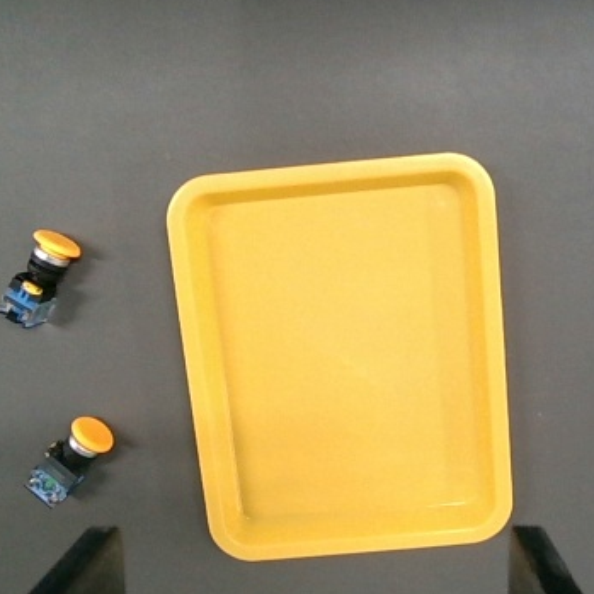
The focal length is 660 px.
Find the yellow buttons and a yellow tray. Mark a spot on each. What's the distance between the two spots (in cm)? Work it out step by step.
Yellow buttons: at (38, 276), depth ≈ 54.4 cm
Yellow tray: at (334, 358), depth ≈ 57.6 cm
Difference in the image plane ≈ 25.5 cm
Depth difference = 57.6 − 54.4 = 3.2 cm
Straight-line distance = √(difference in the image plane² + depth difference²) = √(25.5² + 3.2²) = 25.7 cm
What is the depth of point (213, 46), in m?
0.540
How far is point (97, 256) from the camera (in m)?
0.569
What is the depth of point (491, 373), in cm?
55.0
